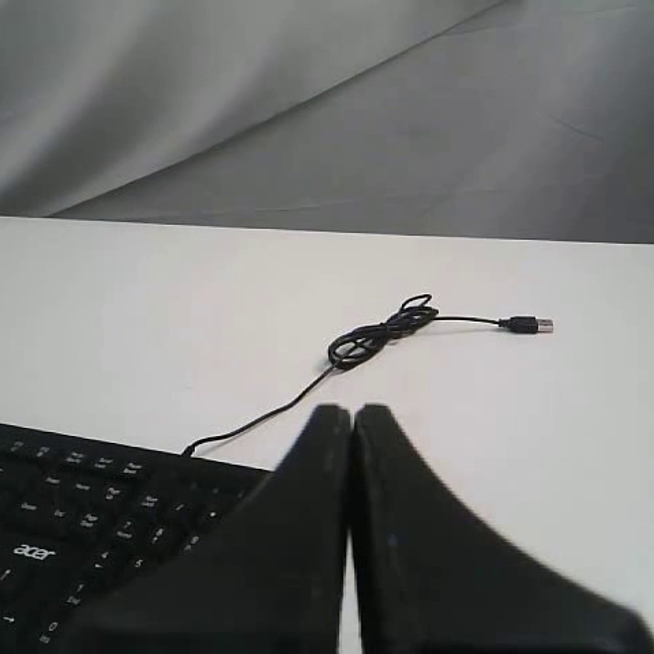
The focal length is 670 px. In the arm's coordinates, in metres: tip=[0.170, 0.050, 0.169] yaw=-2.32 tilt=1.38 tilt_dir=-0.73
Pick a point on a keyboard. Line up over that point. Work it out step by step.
Keyboard: at (33, 523)
Spot straight below the gripper: below the image
Gap right in the image ≈ -0.171 m
Gap up in the image ≈ 0.152 m
Image right, in the arm's axes = (cos(yaw), sin(yaw)) = (cos(-2.32), sin(-2.32)) = (-0.681, -0.732)
Image up, in the arm's axes = (-sin(yaw), cos(yaw)) = (0.732, -0.681)
Move = gap right × image right + gap up × image up = -0.171 × (-0.681, -0.732) + 0.152 × (0.732, -0.681) = (0.228, 0.022) m
New position = tip + move = (0.170, 0.050) + (0.228, 0.022) = (0.398, 0.072) m
Distance to move = √(0.228² + 0.022²) = 0.229 m
Lined up before the move (within 0.02 m)? 0.229 ≥ 0.02, so no
